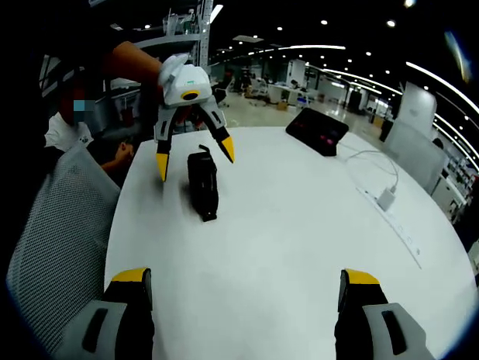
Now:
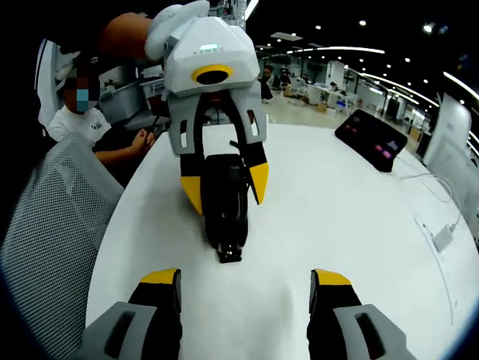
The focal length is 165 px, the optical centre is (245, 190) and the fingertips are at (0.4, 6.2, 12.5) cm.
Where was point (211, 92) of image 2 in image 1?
[186, 105]
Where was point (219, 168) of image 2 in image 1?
[195, 160]
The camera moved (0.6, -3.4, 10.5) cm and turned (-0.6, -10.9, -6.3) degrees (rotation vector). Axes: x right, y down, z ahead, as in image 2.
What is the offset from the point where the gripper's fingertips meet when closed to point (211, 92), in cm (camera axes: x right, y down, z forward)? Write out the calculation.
Same point in image 1: (186, 105)
Lens distortion: too large to triangulate
Estimated depth ≈ 15.0 cm
Right of the camera ≈ -3.6 cm
Down from the camera ≈ -10.4 cm
Offset = (right, down, depth) - fingertips = (-3.6, -10.4, 15.0) - (0.4, 6.2, 12.5) = (-4.0, -16.6, 2.5) cm
Between the fingers? no
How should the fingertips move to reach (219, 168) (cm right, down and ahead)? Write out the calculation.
Same point in image 1: (195, 160)
Lens distortion: too large to triangulate
Estimated depth ≈ 15.1 cm
Right of the camera = (x - centre x) · depth / focal length = (219 - 245) · 15.1 / 165 = -2.4 cm
Down from the camera = (y - centre y) · depth / focal length = (168 - 190) · 15.1 / 165 = -2.0 cm
Offset = (right, down, depth) - fingertips = (-2.4, -2.0, 15.1) - (0.4, 6.2, 12.5) = (-2.8, -8.2, 2.6) cm
Between the fingers? no
